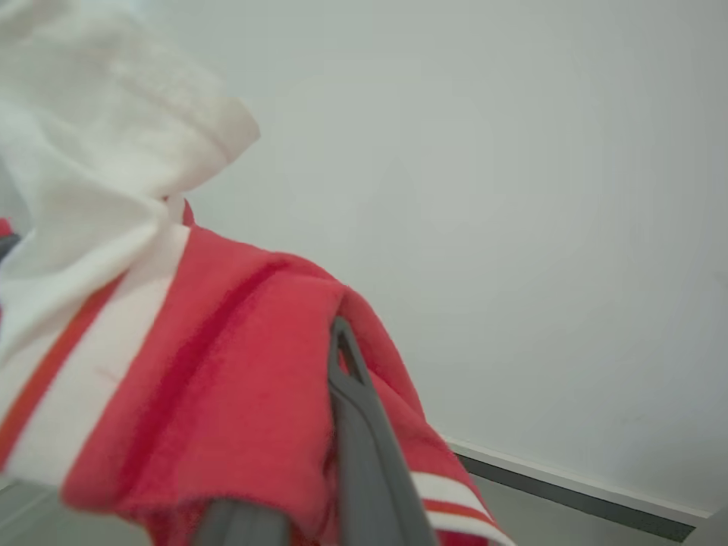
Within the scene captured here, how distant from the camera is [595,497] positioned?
650mm

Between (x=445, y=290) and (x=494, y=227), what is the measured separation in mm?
132

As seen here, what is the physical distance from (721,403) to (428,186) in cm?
50.6

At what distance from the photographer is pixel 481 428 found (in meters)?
0.717

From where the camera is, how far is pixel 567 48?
0.481m

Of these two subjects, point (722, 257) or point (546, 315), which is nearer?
point (722, 257)

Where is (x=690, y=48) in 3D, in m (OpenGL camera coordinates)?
(0.348, 0.239, -0.432)

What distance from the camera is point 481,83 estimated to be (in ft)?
1.756

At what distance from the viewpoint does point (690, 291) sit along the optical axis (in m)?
0.501

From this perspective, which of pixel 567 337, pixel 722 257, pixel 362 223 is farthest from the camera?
pixel 362 223

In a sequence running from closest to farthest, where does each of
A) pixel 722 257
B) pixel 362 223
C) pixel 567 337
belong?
pixel 722 257
pixel 567 337
pixel 362 223

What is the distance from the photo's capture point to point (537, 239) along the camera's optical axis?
0.568 metres

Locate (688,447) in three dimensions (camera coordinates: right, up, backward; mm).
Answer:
(473, -254, -557)

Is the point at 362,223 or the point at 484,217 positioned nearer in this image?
the point at 484,217

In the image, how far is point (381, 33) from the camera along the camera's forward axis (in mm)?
570

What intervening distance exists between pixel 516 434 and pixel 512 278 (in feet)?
0.992

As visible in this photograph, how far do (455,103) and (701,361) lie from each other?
0.482 metres

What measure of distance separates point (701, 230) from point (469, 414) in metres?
0.451

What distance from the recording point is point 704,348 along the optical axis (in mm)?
512

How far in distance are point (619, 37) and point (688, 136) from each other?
136 millimetres

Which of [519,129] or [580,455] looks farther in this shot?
[580,455]

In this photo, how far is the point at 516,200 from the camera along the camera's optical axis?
563 millimetres

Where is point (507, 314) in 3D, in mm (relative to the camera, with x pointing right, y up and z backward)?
(227, -67, -622)
